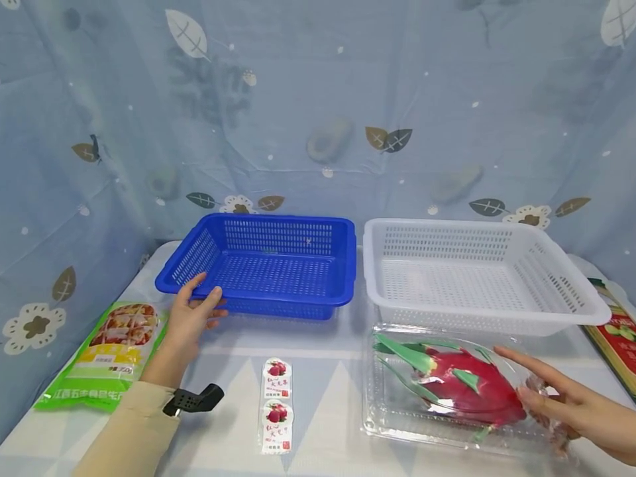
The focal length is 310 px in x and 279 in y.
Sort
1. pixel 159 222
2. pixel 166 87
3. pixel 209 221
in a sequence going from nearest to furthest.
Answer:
1. pixel 166 87
2. pixel 209 221
3. pixel 159 222

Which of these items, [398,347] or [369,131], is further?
[369,131]

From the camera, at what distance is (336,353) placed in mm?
532

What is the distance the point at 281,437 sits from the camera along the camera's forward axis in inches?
16.65

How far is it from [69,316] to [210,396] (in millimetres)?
330

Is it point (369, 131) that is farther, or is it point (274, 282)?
point (274, 282)

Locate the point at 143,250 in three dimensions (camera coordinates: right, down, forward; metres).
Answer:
(-0.437, 0.033, 0.756)

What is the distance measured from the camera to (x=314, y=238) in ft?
2.365

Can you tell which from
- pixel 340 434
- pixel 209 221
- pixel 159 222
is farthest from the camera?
pixel 159 222

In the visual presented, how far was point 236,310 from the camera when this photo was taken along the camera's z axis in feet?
1.997

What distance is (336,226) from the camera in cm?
69.9

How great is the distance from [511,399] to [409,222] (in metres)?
0.401

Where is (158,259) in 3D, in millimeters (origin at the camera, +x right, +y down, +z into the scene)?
(-402, 57, 763)

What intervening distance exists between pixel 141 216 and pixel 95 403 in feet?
1.485

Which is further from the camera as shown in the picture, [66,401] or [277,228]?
[277,228]

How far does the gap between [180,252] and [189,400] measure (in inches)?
12.10

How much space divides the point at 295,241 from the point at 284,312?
202 millimetres

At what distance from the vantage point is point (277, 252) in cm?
74.8

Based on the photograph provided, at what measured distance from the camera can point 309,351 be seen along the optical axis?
53.4 cm

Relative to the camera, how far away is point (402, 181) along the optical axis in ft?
2.136

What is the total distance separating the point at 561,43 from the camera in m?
0.478

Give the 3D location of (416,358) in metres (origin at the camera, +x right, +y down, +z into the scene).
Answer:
(0.133, 0.179, 0.434)

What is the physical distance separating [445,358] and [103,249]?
2.101 feet
